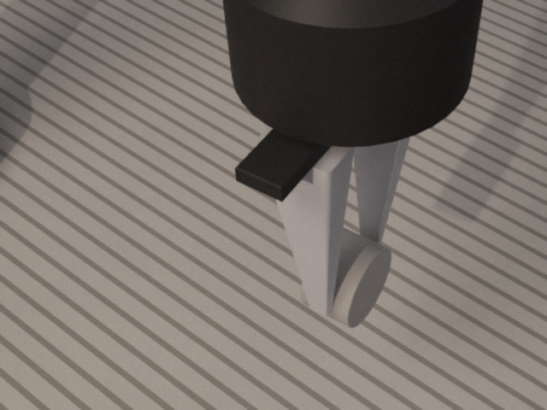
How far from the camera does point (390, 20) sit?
19.1cm

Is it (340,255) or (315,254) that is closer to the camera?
(315,254)

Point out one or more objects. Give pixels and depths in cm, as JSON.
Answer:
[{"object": "cylinder", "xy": [357, 278], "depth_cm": 30.1}]

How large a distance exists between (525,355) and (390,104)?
0.25 m

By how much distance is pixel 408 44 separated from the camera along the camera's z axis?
0.20m

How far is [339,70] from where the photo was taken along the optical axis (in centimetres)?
20.1

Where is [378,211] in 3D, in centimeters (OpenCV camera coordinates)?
(4.0, 0.2, 31.0)

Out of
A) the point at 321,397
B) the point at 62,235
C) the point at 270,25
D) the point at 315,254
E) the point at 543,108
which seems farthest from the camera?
the point at 543,108

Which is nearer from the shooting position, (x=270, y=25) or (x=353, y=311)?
(x=270, y=25)

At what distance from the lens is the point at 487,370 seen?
16.07 inches

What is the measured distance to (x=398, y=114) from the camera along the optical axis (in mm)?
213

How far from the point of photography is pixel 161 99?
53.4 centimetres

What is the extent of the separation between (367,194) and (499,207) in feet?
0.65

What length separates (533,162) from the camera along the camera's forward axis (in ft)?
1.65

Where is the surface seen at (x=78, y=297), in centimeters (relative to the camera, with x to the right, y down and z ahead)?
(-10.3, 4.9, 43.2)

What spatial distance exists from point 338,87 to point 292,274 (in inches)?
9.78

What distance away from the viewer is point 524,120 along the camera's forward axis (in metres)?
0.53

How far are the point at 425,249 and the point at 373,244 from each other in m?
0.15
